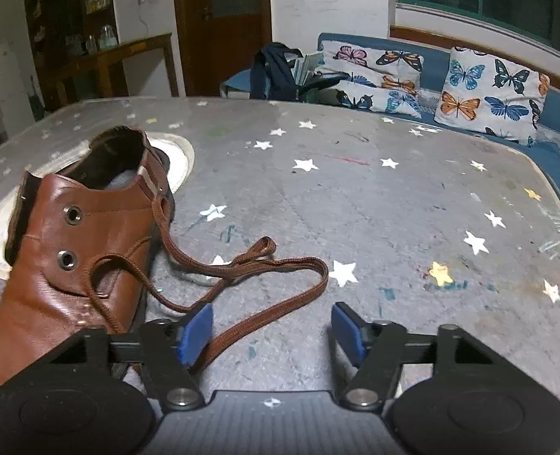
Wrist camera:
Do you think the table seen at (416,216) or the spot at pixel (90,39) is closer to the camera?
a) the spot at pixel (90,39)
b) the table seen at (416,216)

b

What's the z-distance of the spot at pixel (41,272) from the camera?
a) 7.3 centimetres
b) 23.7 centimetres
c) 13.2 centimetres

c

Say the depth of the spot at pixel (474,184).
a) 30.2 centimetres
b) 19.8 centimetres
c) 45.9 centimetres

a

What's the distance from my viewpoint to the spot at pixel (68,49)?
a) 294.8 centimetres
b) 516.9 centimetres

a

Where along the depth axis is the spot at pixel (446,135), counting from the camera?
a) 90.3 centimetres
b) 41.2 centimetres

b

